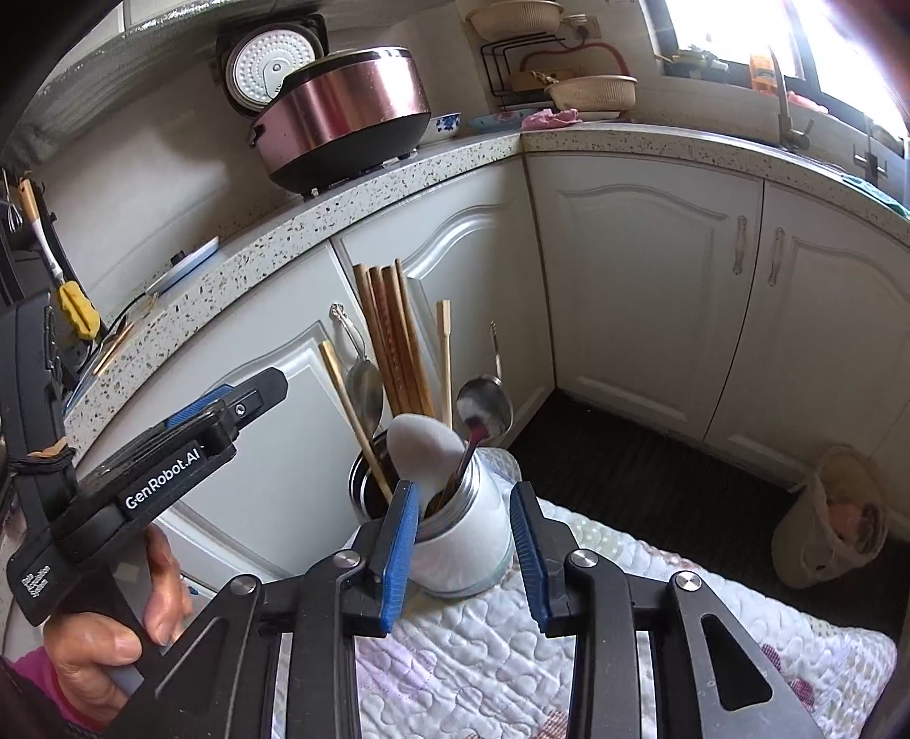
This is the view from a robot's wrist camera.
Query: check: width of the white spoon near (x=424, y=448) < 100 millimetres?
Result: Yes
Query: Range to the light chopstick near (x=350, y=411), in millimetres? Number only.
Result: 225
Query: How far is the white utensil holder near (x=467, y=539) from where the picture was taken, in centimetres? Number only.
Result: 20.6
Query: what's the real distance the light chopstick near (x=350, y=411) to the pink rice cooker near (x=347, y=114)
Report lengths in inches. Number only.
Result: 17.1
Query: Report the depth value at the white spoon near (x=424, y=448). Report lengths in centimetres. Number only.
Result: 21.1
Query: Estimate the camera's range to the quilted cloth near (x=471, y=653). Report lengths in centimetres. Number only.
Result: 22.4
